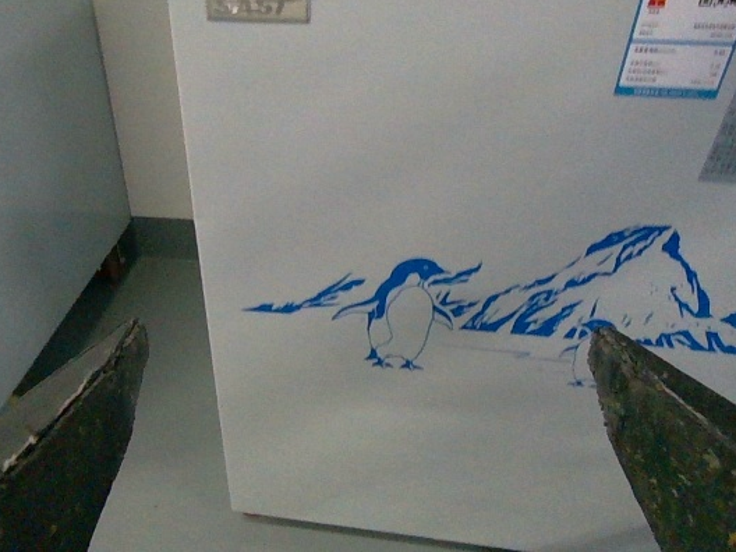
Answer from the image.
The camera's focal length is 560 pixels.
Ignoring left-right and up-down, how far ahead of the fingers along the approach axis is the fridge @ (474, 102)?
A. 16.9 centimetres
B. 30.5 centimetres
B. 30.5 centimetres
The fridge @ (474, 102) on the left side of the tool?
A. Yes
B. No
B. No
